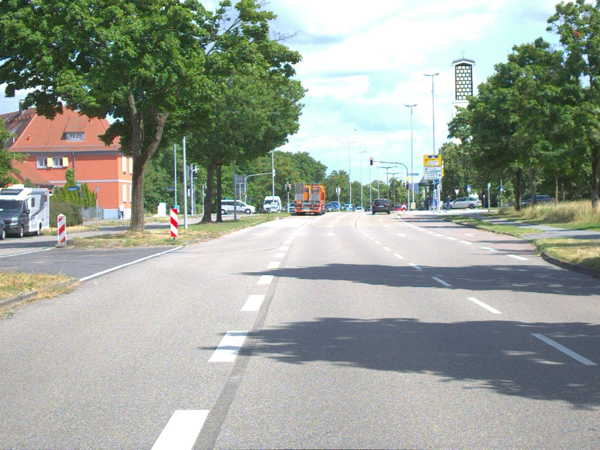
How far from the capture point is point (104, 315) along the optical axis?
60.0 feet

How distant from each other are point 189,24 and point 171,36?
4.84 feet

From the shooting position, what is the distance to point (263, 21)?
51.9 meters

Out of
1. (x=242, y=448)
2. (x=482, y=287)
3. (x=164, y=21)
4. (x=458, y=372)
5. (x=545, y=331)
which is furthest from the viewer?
(x=164, y=21)

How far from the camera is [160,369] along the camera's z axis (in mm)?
12327

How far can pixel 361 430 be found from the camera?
8937 mm

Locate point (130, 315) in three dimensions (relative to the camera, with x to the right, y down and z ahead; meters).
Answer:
(-2.40, 1.28, 18.23)

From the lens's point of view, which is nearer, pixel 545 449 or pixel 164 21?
pixel 545 449

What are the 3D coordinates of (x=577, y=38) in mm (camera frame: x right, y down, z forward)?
(16358, -10904, 75530)

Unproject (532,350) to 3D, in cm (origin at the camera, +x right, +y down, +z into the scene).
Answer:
(257, 138, 1419)

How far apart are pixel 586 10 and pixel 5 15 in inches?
1435

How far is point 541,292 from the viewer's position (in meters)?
23.3

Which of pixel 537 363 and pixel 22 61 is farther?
pixel 22 61

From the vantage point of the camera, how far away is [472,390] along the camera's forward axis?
10999mm

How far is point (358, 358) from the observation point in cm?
1325

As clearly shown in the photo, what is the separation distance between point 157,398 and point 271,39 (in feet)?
144

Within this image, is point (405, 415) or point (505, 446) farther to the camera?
point (405, 415)

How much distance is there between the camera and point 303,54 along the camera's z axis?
5187cm

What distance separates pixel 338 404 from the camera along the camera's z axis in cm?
1012

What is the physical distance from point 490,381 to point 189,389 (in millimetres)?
2722

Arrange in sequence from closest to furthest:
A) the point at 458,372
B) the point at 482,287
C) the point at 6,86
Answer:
the point at 458,372 < the point at 482,287 < the point at 6,86

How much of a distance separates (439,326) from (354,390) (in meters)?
5.92

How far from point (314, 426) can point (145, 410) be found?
148cm
